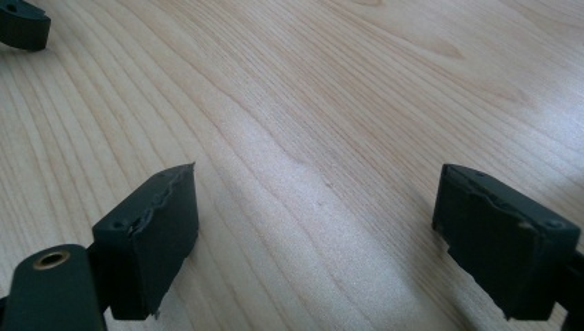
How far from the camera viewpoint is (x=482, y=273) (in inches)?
2.84

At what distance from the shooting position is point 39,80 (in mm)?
132

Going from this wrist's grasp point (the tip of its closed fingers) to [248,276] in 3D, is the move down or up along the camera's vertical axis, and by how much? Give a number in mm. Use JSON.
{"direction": "down", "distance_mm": 26}

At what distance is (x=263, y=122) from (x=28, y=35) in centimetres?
10.9

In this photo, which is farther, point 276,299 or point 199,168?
point 199,168

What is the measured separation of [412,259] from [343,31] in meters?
0.111

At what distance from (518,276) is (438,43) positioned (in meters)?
0.118

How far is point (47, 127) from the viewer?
121 millimetres

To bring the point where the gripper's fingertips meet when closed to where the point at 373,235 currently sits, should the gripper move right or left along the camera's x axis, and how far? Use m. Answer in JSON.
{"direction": "right", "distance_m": 0.019}

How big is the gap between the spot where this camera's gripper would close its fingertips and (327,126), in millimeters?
26

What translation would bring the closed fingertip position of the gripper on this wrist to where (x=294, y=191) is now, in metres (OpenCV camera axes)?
(-0.008, 0.001, -0.005)

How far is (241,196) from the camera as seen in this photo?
106mm

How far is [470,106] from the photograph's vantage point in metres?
0.125

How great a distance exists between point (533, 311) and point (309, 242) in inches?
2.28

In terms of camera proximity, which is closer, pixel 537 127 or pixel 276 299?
pixel 276 299

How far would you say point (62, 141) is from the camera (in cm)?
11.7

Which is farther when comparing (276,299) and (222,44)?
(222,44)

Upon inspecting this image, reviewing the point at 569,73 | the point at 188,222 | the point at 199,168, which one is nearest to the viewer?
the point at 188,222

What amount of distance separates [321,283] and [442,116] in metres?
0.083

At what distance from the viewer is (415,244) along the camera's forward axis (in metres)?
0.098

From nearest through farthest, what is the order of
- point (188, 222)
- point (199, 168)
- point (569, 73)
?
1. point (188, 222)
2. point (199, 168)
3. point (569, 73)

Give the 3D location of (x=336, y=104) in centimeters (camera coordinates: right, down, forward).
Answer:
(1.9, -2.6, 12.6)

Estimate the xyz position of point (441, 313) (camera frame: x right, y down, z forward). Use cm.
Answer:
(4.5, 4.4, 8.8)

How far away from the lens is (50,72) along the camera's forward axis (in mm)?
135

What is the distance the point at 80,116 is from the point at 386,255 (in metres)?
0.131

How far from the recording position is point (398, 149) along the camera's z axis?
11.5cm

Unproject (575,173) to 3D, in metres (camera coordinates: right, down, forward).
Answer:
(0.105, 0.003, 0.110)
